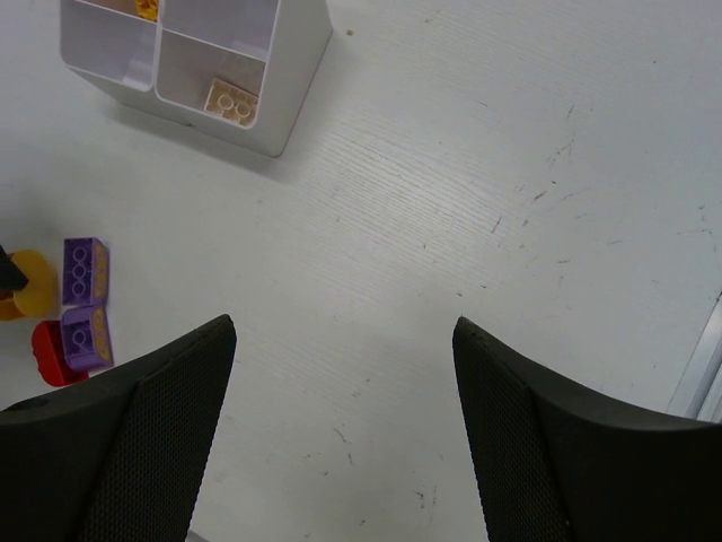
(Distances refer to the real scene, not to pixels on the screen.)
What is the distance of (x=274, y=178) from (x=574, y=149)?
271mm

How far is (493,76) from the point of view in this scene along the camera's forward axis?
15.64 inches

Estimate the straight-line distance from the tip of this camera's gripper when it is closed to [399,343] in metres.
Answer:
0.247

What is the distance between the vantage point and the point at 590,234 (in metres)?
0.377

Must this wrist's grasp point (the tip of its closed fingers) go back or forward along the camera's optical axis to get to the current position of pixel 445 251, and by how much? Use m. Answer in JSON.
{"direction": "forward", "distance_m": 0.241}

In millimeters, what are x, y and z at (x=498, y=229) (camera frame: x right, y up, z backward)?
(120, 42, -387)

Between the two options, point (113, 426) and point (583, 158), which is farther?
point (583, 158)

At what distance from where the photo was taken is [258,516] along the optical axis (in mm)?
393

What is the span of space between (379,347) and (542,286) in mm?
150

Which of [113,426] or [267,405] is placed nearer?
[113,426]

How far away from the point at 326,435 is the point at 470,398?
29.3 cm

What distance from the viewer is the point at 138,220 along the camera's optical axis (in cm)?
43.0

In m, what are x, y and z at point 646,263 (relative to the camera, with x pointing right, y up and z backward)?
(0.241, 0.012, -0.369)

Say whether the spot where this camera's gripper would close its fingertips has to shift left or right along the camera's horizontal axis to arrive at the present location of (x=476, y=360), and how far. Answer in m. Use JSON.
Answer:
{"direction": "right", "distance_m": 0.037}

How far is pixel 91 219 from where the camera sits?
0.436 metres

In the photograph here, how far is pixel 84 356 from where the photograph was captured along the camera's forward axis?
403mm

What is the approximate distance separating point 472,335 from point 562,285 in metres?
0.287

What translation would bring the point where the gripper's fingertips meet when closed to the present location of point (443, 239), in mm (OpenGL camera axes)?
(79, 50, -242)

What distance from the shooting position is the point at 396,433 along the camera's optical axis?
384 millimetres

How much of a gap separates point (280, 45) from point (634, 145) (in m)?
0.307

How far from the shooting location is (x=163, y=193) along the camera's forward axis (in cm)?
42.8

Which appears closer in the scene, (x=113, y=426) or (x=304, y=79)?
(x=113, y=426)

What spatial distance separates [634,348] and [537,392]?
0.343 m

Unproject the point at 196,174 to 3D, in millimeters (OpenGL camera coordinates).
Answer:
(-159, 100, -426)

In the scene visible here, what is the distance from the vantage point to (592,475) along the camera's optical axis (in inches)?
2.38
